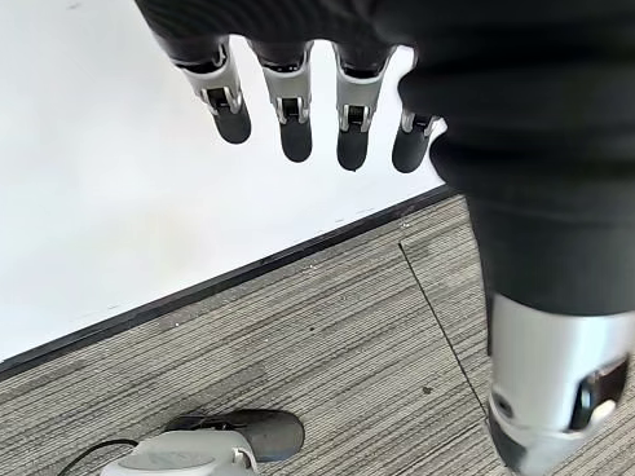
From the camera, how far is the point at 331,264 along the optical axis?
2.135 ft

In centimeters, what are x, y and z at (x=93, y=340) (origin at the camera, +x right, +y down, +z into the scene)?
(-30.7, 14.2, 55.6)

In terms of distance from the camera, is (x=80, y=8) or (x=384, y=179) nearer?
(x=80, y=8)

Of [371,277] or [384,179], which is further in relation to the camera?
[371,277]

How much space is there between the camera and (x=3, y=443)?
0.503 metres

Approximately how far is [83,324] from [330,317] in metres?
0.335

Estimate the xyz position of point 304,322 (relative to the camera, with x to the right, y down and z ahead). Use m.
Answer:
(-0.020, 0.130, 0.614)

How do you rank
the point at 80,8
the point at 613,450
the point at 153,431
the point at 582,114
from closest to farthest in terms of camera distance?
the point at 582,114 < the point at 80,8 < the point at 153,431 < the point at 613,450

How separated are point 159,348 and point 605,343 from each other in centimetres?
58.5

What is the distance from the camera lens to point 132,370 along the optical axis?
0.552m

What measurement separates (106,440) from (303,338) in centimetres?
29.0

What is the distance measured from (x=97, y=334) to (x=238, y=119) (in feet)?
1.669

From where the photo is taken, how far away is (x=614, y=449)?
0.640 metres

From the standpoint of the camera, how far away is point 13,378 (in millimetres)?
528

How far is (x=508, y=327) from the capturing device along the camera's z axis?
0.241 feet

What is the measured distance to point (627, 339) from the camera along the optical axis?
0.064 meters

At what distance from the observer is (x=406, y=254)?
2.230 ft

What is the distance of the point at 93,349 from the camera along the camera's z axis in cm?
55.2

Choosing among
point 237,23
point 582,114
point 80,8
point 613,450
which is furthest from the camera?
point 613,450

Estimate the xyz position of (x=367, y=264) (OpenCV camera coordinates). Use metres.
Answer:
(0.083, 0.044, 0.662)

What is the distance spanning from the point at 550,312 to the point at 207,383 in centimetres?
56.6

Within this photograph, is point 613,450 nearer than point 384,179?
No

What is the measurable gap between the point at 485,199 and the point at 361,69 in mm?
94
